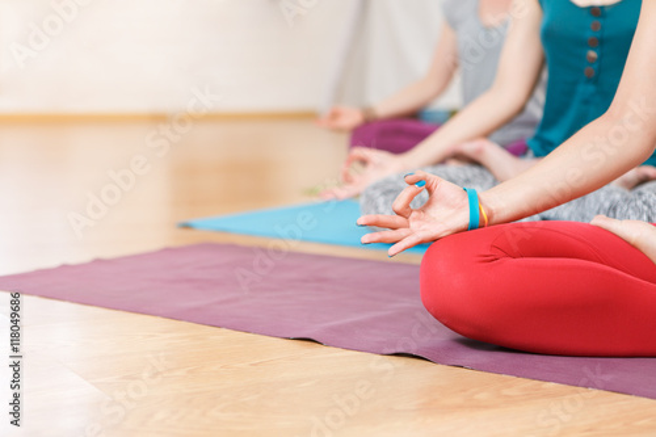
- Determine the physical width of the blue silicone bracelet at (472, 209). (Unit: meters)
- 0.01 m.
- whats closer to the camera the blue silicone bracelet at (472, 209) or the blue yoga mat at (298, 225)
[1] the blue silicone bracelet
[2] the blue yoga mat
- 1
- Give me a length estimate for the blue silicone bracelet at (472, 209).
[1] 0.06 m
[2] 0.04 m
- 1
